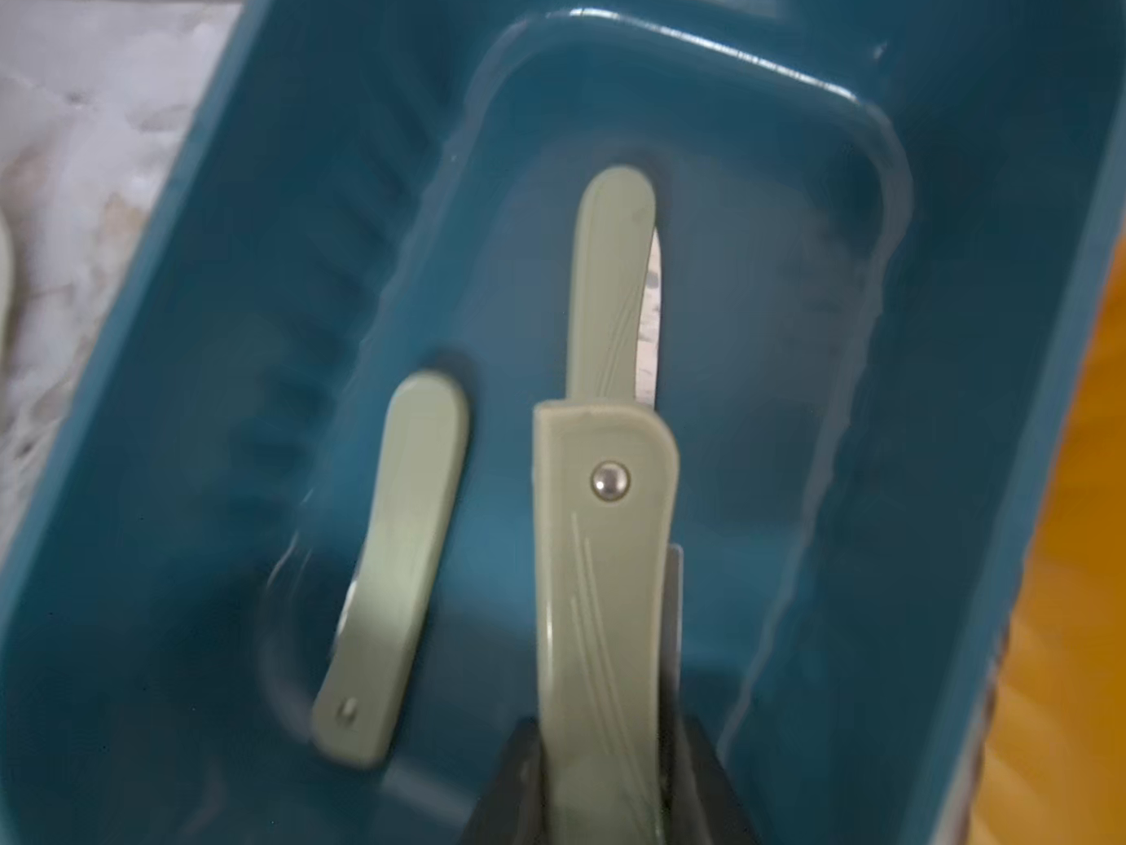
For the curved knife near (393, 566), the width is 0.021 m.
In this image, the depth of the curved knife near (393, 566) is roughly 0.149 m.
